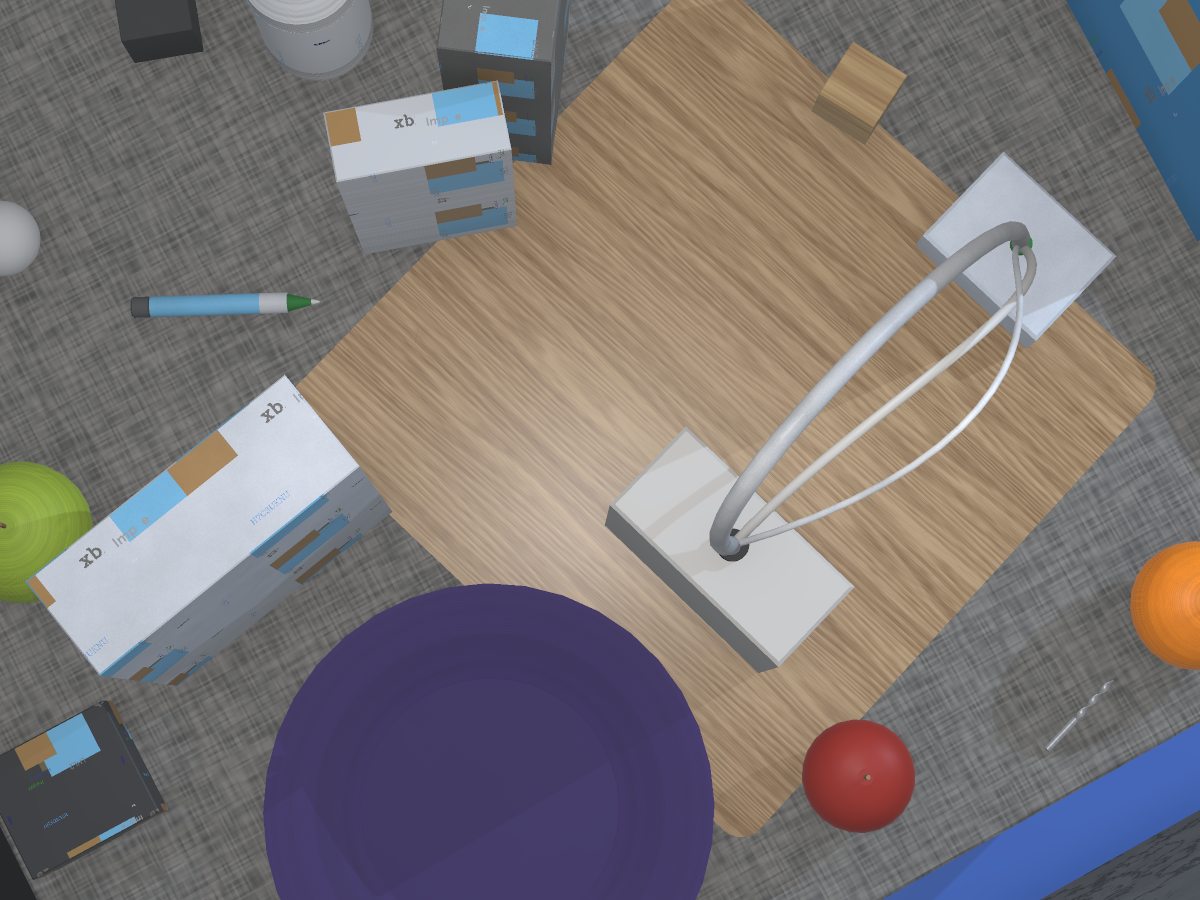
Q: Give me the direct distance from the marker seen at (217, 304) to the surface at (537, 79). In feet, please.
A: That's roughly 0.9ft.
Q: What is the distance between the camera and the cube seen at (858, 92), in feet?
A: Its depth is about 4.2ft.
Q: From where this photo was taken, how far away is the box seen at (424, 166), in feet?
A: The depth is 3.7ft.
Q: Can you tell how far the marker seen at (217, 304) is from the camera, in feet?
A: Roughly 4.2ft.
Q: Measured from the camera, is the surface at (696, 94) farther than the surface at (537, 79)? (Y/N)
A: Y
